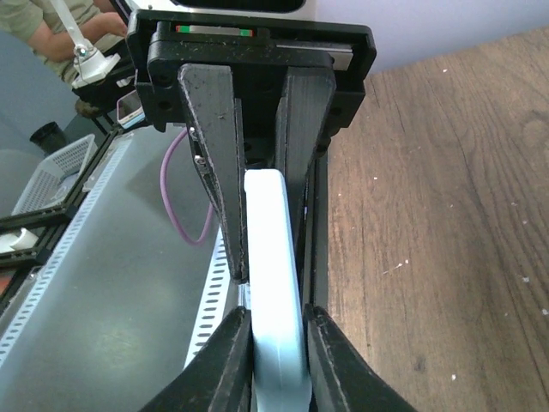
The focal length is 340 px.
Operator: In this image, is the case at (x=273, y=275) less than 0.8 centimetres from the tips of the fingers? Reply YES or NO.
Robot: NO
